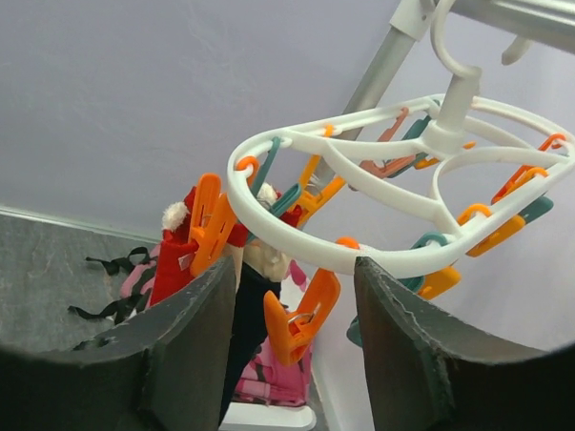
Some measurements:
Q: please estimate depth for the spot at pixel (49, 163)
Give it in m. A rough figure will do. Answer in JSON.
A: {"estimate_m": 0.71}
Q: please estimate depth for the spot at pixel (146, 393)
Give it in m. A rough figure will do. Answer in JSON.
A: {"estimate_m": 0.06}
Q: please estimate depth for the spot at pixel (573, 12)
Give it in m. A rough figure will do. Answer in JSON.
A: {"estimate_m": 0.17}
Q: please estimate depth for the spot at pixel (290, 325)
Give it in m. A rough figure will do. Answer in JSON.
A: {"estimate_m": 0.18}
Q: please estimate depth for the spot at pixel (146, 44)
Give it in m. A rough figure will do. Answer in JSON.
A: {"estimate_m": 0.64}
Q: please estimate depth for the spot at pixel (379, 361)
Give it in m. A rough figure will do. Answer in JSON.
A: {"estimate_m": 0.10}
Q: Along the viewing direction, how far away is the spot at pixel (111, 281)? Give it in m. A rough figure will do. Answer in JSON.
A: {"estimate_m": 0.65}
